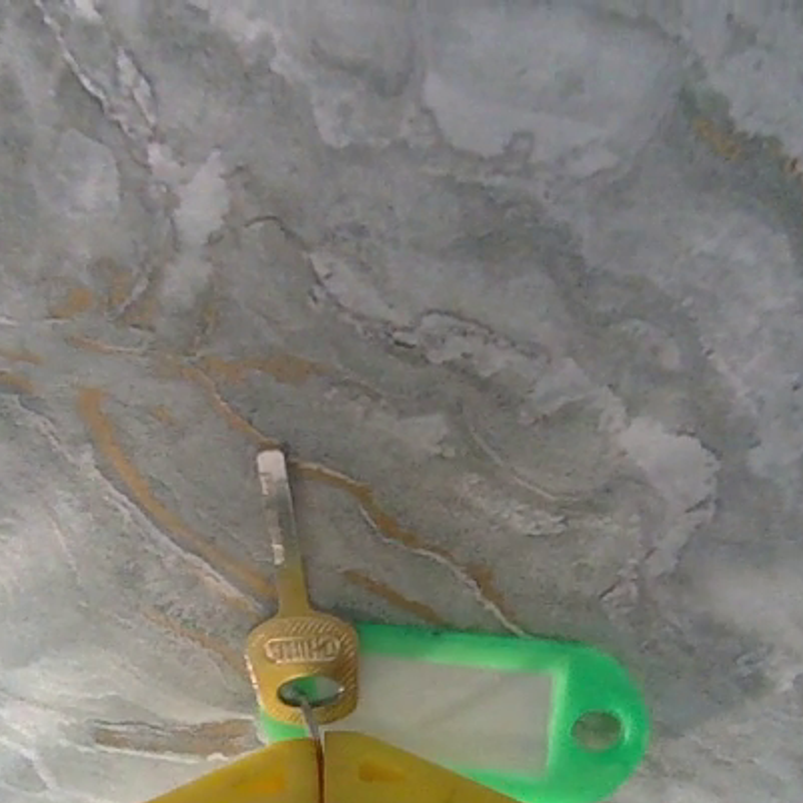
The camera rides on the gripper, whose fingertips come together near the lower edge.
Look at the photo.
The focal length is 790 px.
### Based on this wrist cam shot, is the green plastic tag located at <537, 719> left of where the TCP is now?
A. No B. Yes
A.

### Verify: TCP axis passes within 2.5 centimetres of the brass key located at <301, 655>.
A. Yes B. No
A.

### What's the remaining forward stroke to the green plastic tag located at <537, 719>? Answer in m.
0.008 metres

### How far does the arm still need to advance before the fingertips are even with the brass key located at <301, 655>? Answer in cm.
0.9 centimetres

